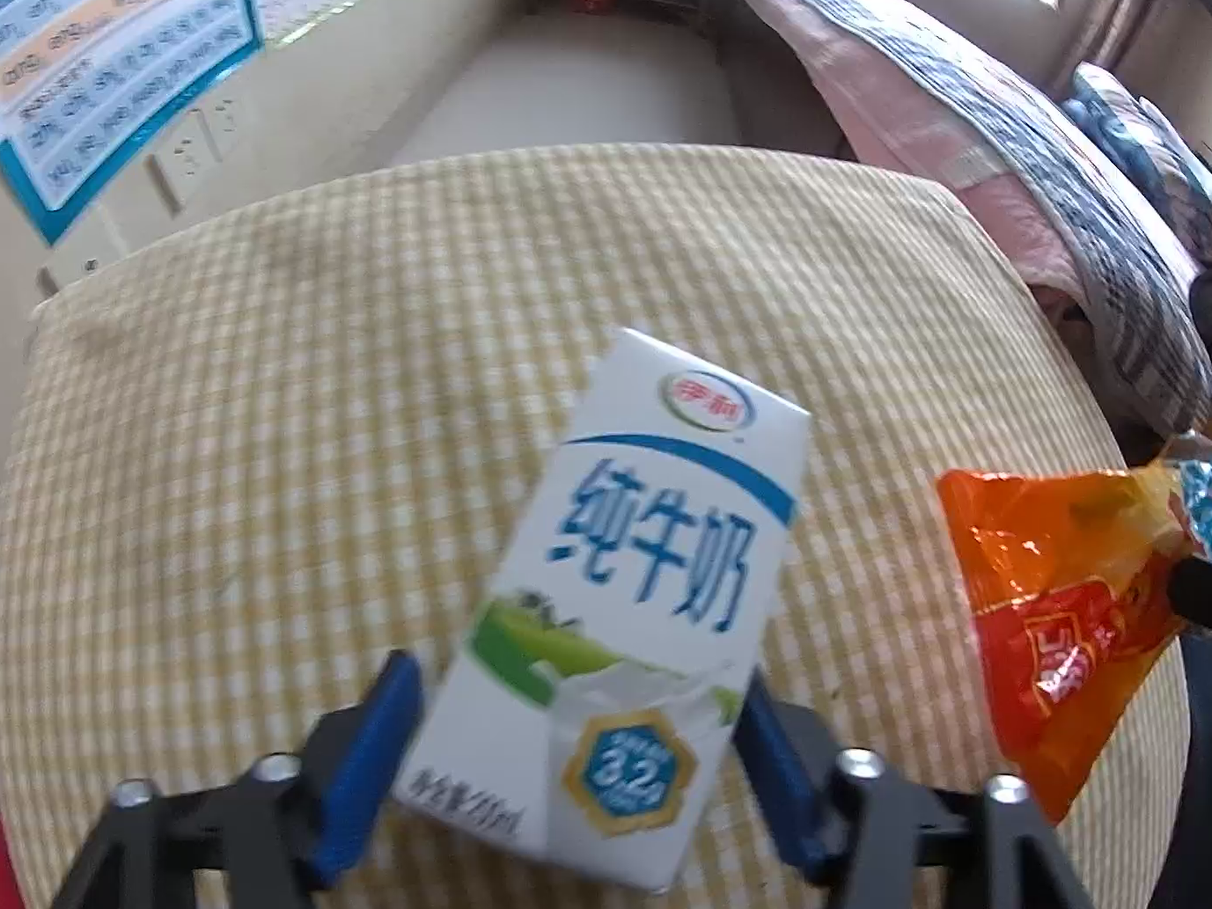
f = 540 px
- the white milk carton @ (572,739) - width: 5.0 centimetres
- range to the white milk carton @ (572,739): 8.5 centimetres
